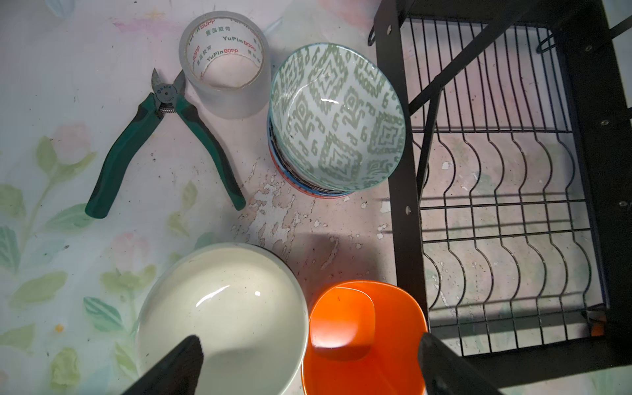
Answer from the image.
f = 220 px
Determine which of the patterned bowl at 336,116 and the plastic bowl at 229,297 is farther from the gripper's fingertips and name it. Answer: The patterned bowl
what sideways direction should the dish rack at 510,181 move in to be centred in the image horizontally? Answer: Left
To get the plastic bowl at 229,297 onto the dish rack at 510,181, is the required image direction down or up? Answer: Up
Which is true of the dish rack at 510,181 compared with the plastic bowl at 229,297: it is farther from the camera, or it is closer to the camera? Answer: Farther
